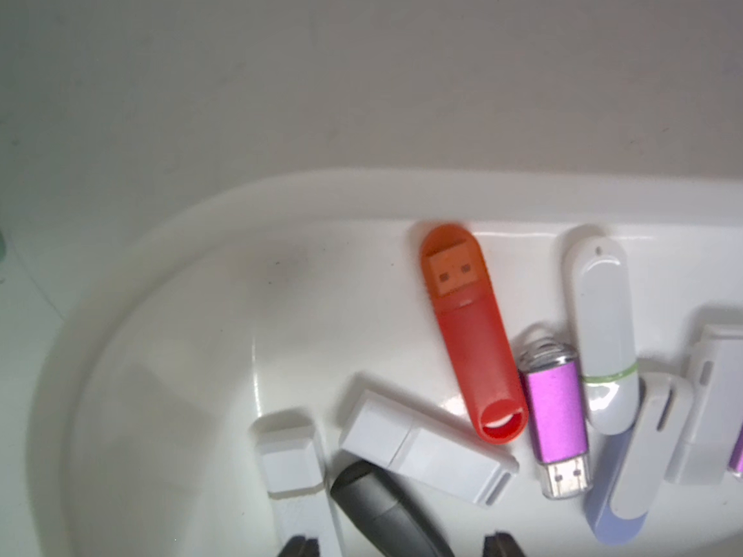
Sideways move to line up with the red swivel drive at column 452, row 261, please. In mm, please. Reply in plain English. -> 12 millimeters right, approximately.
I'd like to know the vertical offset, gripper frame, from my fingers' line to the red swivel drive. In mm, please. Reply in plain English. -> 47 millimeters up relative to the gripper axis.
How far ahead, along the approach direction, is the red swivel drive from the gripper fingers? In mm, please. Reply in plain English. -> Approx. 46 millimeters.
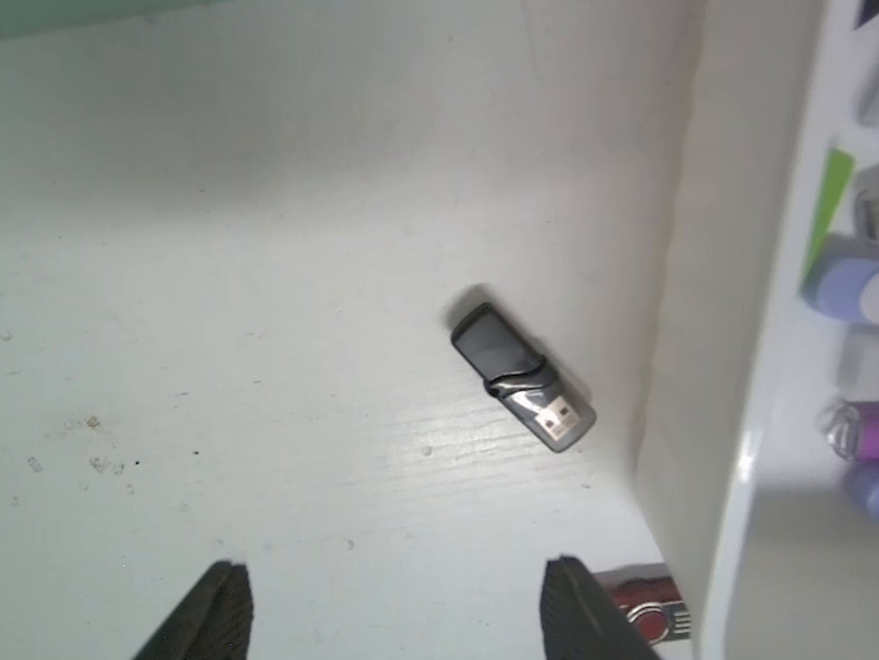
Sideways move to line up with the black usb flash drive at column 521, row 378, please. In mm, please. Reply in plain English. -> 37 millimeters right, approximately.
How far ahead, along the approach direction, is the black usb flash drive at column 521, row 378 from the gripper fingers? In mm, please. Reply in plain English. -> Approx. 72 millimeters.
